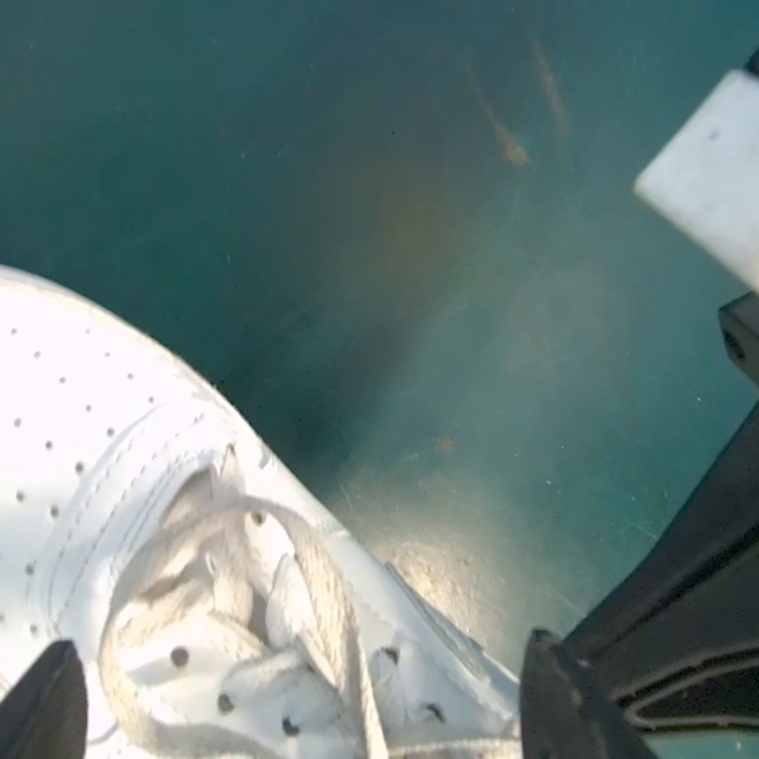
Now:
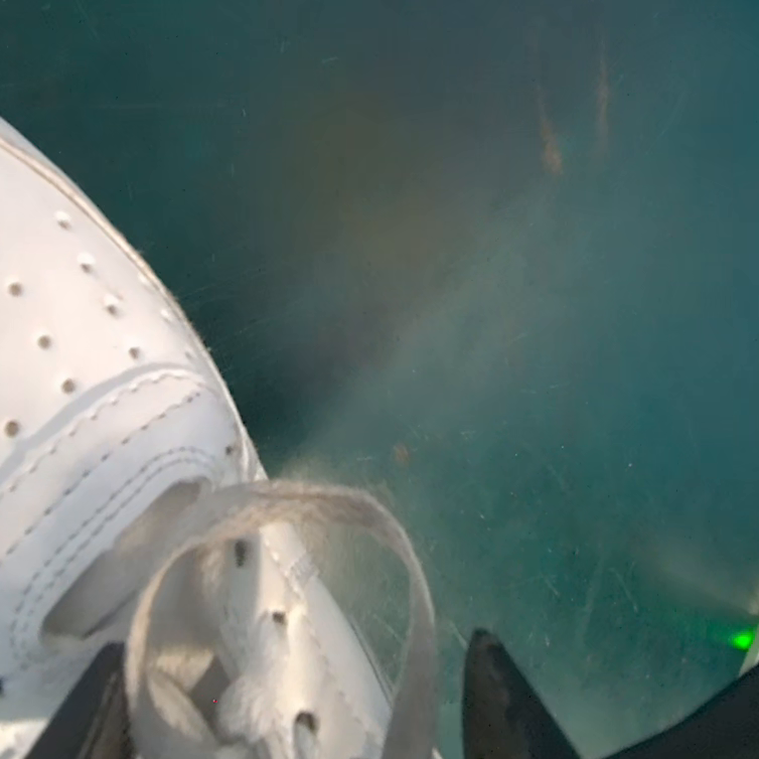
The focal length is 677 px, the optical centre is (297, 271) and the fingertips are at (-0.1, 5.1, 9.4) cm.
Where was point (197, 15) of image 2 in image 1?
[173, 155]
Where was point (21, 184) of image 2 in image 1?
[56, 313]
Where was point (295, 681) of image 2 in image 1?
[319, 599]
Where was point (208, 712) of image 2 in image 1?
[261, 633]
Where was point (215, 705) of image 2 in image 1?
[264, 628]
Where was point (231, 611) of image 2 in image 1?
[258, 559]
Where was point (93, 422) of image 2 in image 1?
[129, 450]
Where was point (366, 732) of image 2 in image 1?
[395, 630]
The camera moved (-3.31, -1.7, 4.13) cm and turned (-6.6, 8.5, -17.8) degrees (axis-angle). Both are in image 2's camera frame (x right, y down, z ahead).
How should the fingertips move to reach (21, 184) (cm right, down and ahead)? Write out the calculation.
Same point in image 1: (56, 313)
Lens distortion: small
Without the rotation = (56, 313) rotated by (6.6, -8.5, 17.8) degrees = (-54, 139)
Disparity in x = -54 - 21 = -75 px
Pixels from centre = -54 - 297 = -351 px
Depth = (focal length * move right - pixels from centre * move ahead) / disparity = (677 * (-3.31) - (-351) * 4.13) / (-75) = (-2240.87 - (-1449.63)) / (-75) = -791.24 / (-75) = 10.5 cm
Right of the camera = (x - centre x) * depth / focal length = (21 - 297) * 10.5 / 677 = -4.3 cm
Down from the camera = (y - centre y) * depth / focal length = (184 - 271) * 10.5 / 677 = -1.3 cm
From the fingertips = (right, down, depth) - fingertips = (-4.3, -1.3, 10.5) - (-0.1, 5.1, 9.4) = (-4.2, -6.4, 1.1) cm
Between the fingers? no
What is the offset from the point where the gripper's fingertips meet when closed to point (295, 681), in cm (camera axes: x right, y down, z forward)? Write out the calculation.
Same point in image 1: (319, 599)
Lens distortion: small
Without the rotation = (319, 599) rotated by (6.6, -8.5, 17.8) degrees = (134, 489)
Disparity in y = 489 - 681 = -192 px
Pixels from centre = 489 - 271 = 218 px
Depth = (focal length * move down - pixels from centre * move ahead) / disparity = (677 * (-1.7) - 218 * 4.13) / (-192) = (-1150.9 - 900.34) / (-192) = -2051.24 / (-192) = 10.7 cm
Right of the camera: about 0.0 cm
Down from the camera: about 6.0 cm
From the fingertips = (right, down, depth) - fingertips = (0.0, 6.0, 10.7) - (-0.1, 5.1, 9.4) = (0.1, 0.9, 1.3) cm
Between the fingers? maybe
